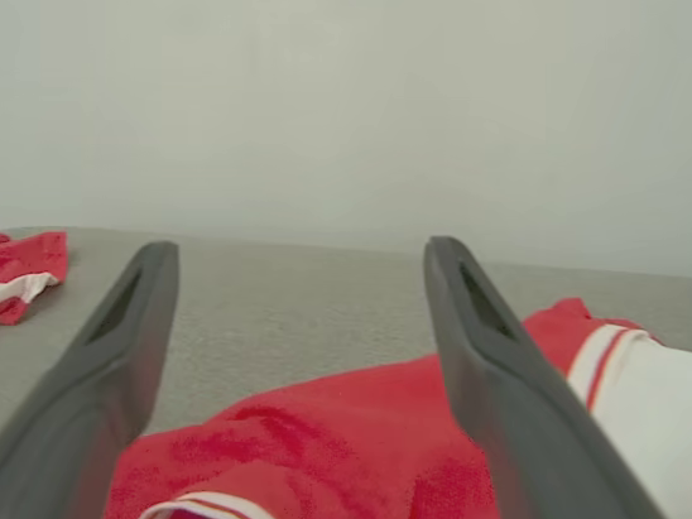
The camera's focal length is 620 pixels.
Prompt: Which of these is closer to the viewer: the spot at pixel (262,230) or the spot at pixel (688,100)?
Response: the spot at pixel (688,100)

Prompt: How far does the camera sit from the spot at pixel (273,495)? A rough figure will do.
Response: roughly 198 mm

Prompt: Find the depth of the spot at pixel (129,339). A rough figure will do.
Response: roughly 86 mm

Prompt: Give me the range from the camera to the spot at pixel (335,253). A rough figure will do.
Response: roughly 456 mm

